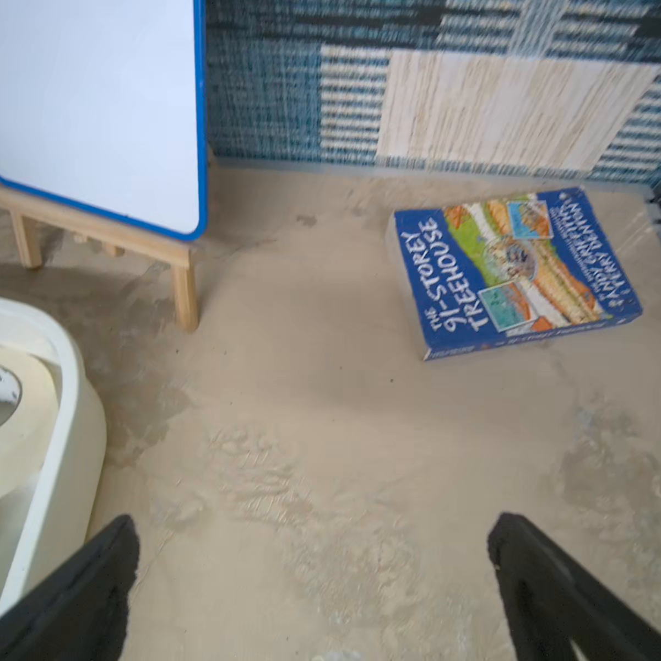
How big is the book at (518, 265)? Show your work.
Actual size ≈ 19.8 cm
Edge pixels: (408, 286), (612, 249)
Size in pixels = √((612 - 408)² + (286 - 249)²) = 207 px
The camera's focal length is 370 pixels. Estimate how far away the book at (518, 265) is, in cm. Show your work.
Distance = focal length × actual size / size in pixels = 370 × 19.8 / 207 = 35.4 cm
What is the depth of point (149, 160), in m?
0.27
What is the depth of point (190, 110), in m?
0.24
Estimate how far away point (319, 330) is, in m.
0.34
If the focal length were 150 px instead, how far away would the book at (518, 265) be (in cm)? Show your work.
Distance = focal length × actual size / size in pixels = 150 × 19.8 / 207 = 14.3 cm
